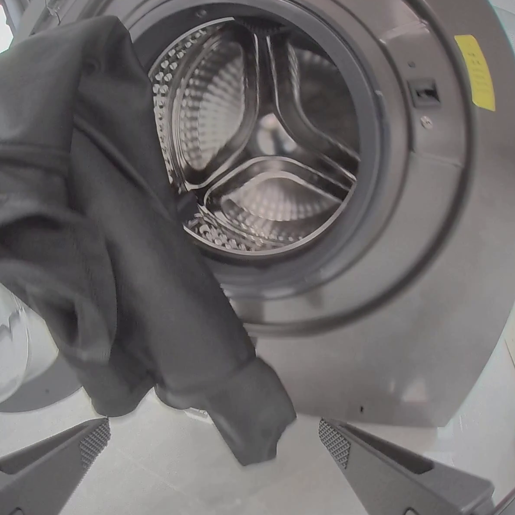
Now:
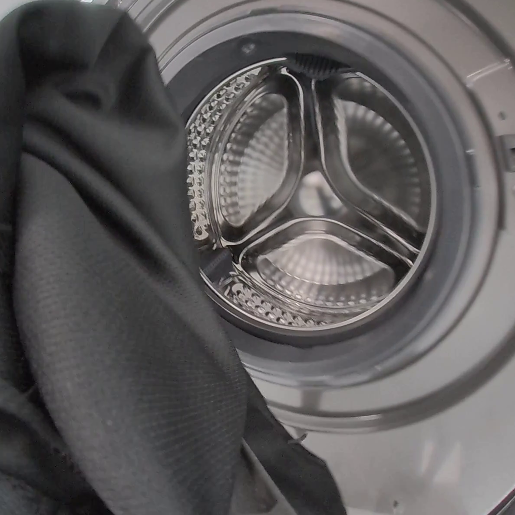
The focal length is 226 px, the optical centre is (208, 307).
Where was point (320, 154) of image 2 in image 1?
[275, 98]
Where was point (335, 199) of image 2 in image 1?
[290, 141]
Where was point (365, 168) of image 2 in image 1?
[320, 111]
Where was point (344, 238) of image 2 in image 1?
[301, 176]
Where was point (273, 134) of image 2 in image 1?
[231, 78]
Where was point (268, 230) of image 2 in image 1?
[229, 171]
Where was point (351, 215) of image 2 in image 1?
[307, 155]
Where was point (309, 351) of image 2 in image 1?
[266, 270]
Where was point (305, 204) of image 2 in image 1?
[262, 146]
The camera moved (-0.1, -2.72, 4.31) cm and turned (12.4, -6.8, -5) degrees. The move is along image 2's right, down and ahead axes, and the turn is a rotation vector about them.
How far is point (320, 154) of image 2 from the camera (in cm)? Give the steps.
Match in image 1: (275, 98)
Lens distortion: too large to triangulate
Estimated depth ≈ 31.2 cm
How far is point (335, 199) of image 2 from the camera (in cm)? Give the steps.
Match in image 1: (290, 141)
Lens distortion: too large to triangulate
Estimated depth ≈ 34.0 cm
